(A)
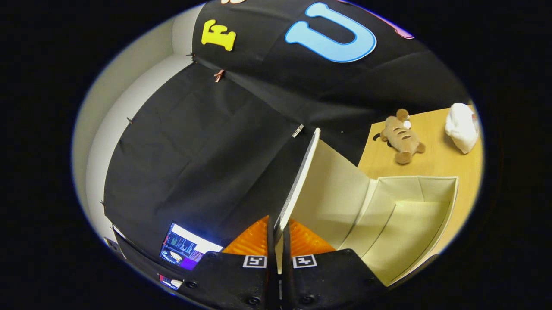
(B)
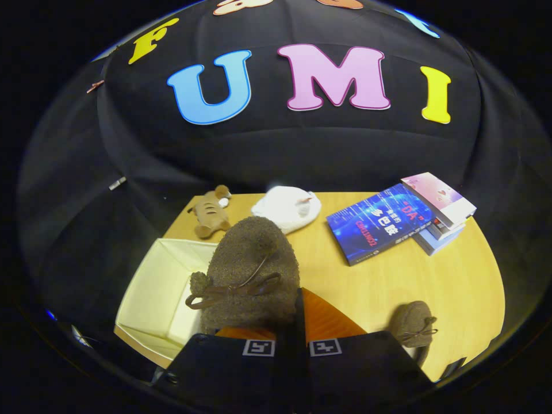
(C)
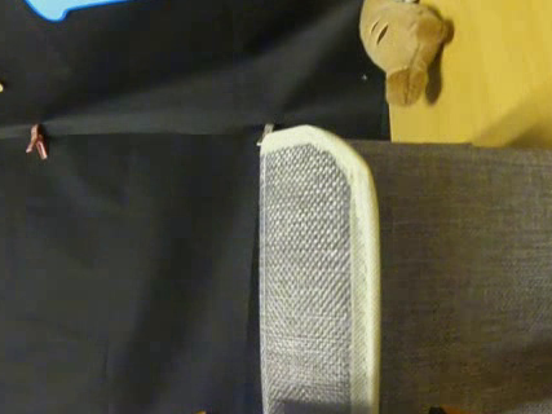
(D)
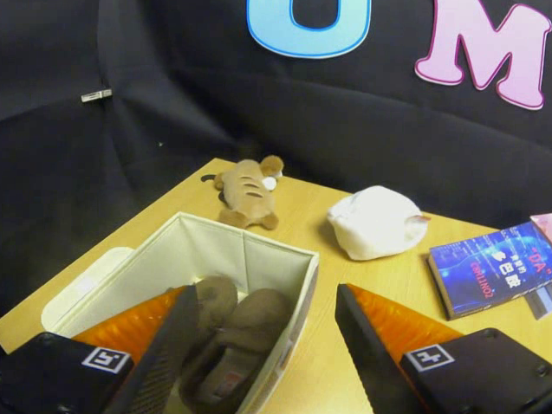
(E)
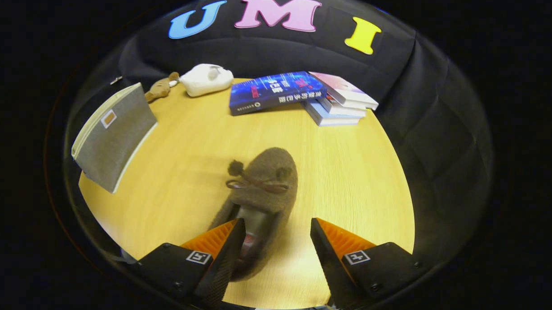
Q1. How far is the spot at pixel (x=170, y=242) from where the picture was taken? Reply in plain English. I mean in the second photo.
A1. Its depth is about 14.8 inches.

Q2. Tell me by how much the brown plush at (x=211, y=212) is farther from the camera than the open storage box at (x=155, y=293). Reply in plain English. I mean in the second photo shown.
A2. Roughly 10.6 inches.

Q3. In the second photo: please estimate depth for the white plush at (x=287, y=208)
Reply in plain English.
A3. Looks like 19.1 inches.

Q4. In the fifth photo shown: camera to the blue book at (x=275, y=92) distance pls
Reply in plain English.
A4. It's roughly 14.0 inches from the lens.

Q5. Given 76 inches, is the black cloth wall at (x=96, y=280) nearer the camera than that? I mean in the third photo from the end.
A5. Yes.

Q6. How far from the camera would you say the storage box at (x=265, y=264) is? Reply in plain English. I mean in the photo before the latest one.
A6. Estimated at 13.4 inches.

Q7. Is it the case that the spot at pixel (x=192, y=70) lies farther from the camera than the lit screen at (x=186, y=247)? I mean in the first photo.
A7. Yes.

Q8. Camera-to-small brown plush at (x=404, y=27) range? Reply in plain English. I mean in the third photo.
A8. Looks like 15.3 inches.

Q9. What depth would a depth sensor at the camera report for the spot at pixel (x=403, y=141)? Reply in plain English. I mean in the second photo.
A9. About 21.6 inches from the camera.

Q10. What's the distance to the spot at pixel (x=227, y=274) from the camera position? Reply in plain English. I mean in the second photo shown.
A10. About 5.1 inches.

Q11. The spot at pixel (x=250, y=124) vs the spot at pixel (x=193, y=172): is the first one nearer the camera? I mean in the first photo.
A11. No.

